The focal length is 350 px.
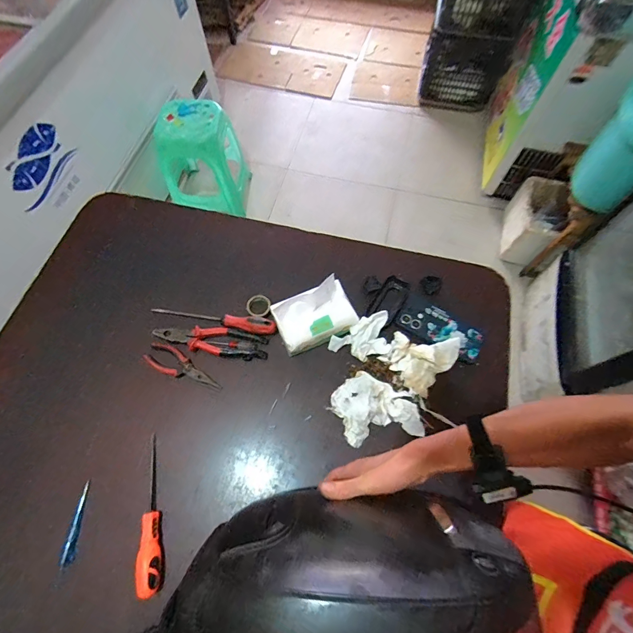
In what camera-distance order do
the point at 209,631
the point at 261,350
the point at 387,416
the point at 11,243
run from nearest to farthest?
the point at 209,631 < the point at 387,416 < the point at 261,350 < the point at 11,243

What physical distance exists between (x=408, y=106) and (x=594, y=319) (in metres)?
1.548

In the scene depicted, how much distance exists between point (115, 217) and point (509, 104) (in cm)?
172.8

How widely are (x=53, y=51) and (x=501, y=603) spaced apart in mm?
1675

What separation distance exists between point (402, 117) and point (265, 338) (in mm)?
1930

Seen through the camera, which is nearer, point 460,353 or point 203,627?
point 203,627

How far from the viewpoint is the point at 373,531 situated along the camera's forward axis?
0.389 meters

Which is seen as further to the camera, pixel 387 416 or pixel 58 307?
pixel 58 307

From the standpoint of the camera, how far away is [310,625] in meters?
0.277

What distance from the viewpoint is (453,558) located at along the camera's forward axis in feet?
1.063

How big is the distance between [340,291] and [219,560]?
43.5 cm

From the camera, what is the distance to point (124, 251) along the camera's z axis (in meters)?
0.770

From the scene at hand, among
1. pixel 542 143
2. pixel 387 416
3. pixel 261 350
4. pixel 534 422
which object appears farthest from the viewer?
pixel 542 143

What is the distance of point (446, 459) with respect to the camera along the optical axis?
1.418ft

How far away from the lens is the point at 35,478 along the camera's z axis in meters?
0.575

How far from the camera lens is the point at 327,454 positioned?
587 mm

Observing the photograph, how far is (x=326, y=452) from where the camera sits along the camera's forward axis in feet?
1.933

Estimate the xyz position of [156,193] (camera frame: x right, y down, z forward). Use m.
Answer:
(-0.706, -0.544, 1.520)

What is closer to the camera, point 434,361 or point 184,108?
point 434,361

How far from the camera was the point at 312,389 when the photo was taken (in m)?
0.627

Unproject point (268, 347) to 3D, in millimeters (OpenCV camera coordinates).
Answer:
(-91, 59, 649)

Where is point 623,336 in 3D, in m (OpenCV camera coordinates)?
(1.032, 0.066, 1.160)

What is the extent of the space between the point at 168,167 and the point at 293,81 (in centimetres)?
112.3
